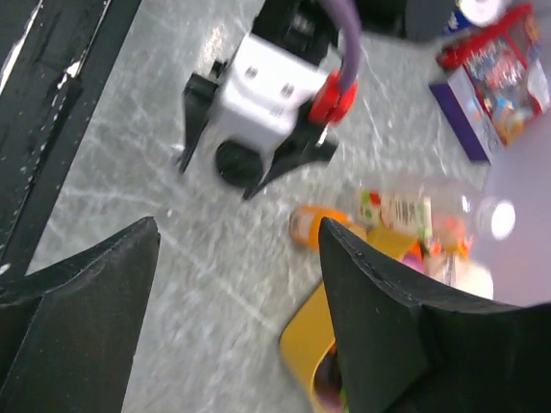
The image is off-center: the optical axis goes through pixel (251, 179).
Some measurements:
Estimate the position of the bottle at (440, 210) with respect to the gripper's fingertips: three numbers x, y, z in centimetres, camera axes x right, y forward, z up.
23.9, 31.3, -1.9
